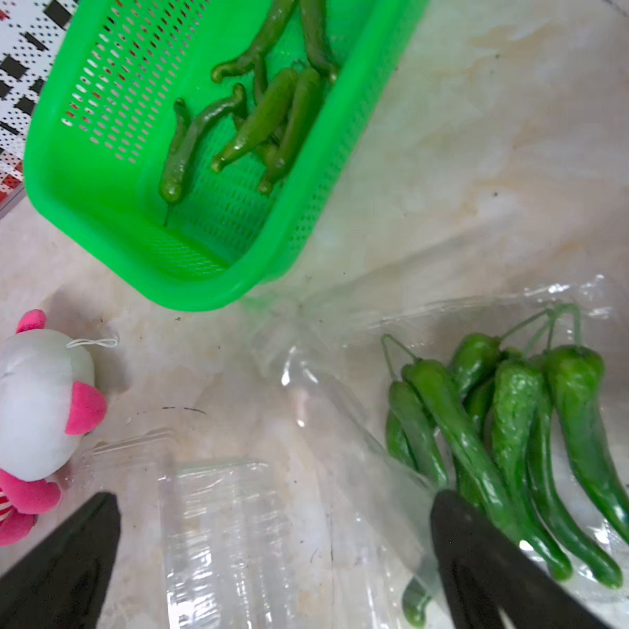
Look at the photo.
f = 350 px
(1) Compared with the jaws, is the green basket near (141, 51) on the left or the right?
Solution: left
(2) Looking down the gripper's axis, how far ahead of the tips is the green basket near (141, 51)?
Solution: 12.7 inches
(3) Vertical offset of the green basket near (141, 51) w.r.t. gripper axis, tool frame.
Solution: up: 5.6 inches
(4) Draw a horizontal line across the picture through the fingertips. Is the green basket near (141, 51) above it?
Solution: yes
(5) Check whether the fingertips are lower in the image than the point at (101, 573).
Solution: no
